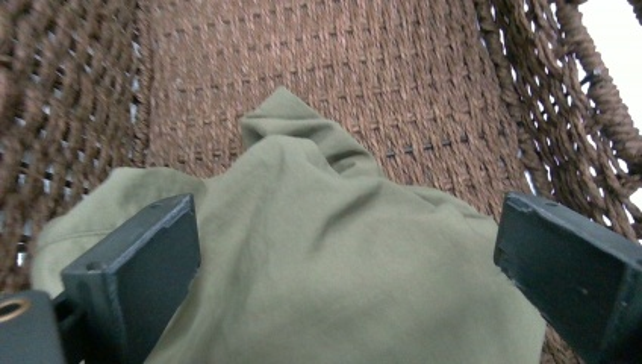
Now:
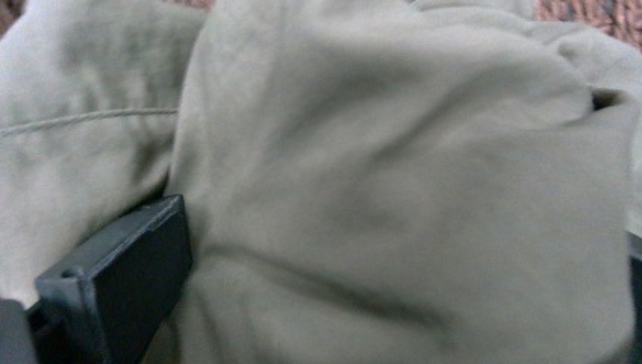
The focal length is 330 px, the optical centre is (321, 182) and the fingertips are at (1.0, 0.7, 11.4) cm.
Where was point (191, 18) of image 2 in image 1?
[193, 183]
